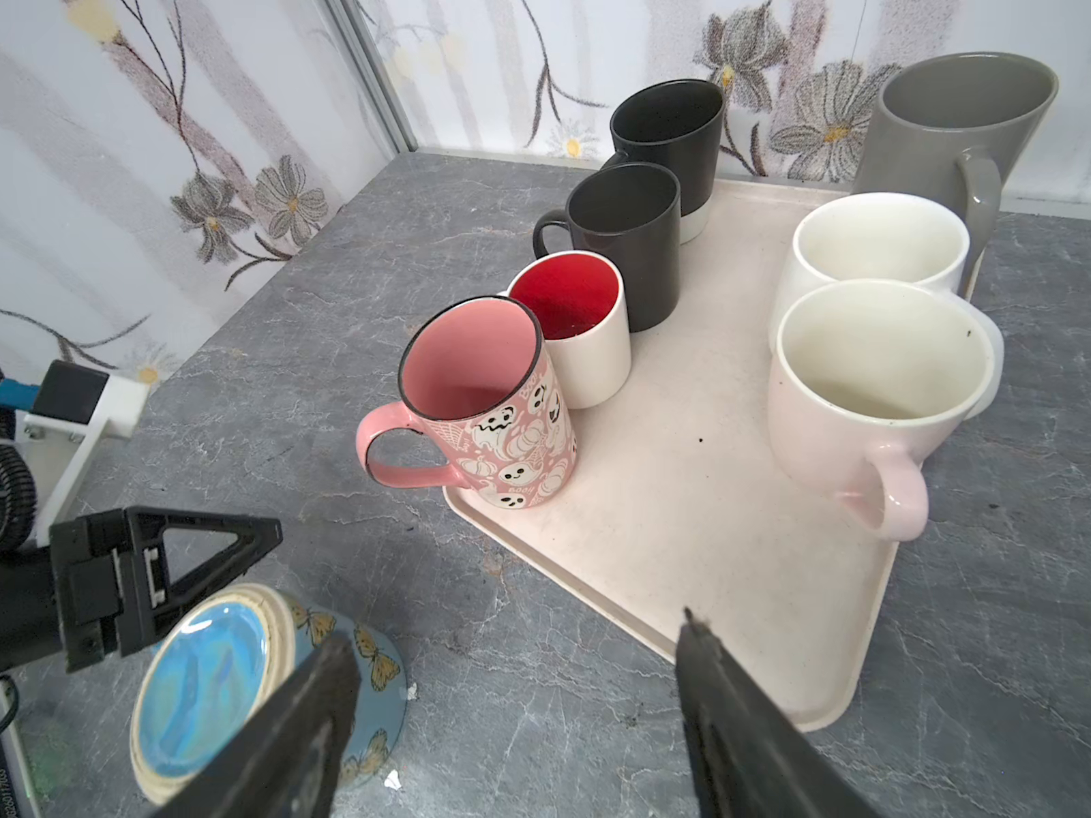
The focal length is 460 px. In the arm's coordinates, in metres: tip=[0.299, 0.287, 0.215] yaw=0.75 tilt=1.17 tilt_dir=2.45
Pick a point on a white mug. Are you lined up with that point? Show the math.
White mug: at (570, 291)
Going straight down, the gripper lands at: (628, 739)
Gap right in the image ≈ 0.009 m (measured in the arm's xy plane; from this camera angle, the point appears left of the landing spot)
Gap up in the image ≈ 0.258 m
Image right, in the arm's axes = (cos(yaw), sin(yaw)) = (cos(0.75), sin(0.75)) = (0.732, 0.682)
Image up, in the arm's axes = (-sin(yaw), cos(yaw)) = (-0.682, 0.732)
Move = gap right × image right + gap up × image up = 0.009 × (0.732, 0.682) + 0.258 × (-0.682, 0.732) = (-0.169, 0.195) m
Goal = tip + move = (0.299, 0.287) + (-0.169, 0.195) = (0.130, 0.482) m
Length of the move = √((-0.169)² + 0.195²) = 0.258 m
Lined up (within 0.02 m)? 0.258 ≥ 0.02, so no
